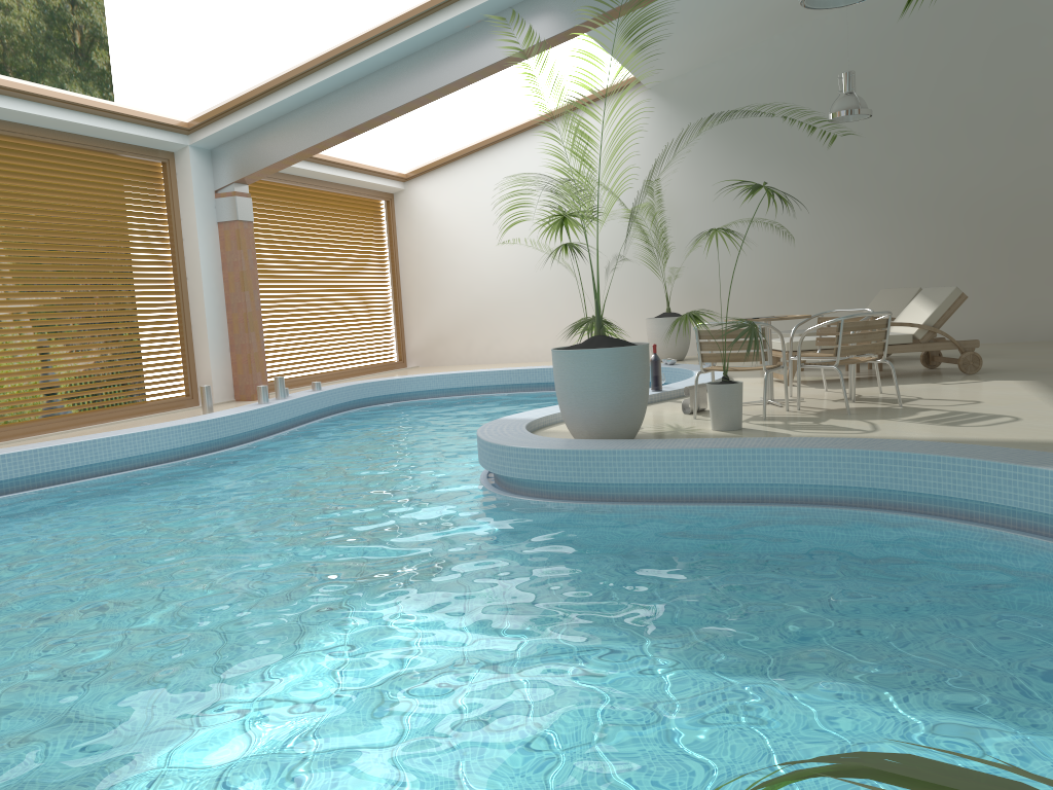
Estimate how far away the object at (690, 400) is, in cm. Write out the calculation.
Opposite edges: (681, 405), (707, 399)
Physical size ≈ 21.5 cm
Apparent size = sqrt((707 - 681)^2 + (405 - 399)^2) = 27 px
Focal length ≈ 910 px
Distance = focal length * physical size / apparent size = 910 * 21.5 / 27 = 724.6 cm
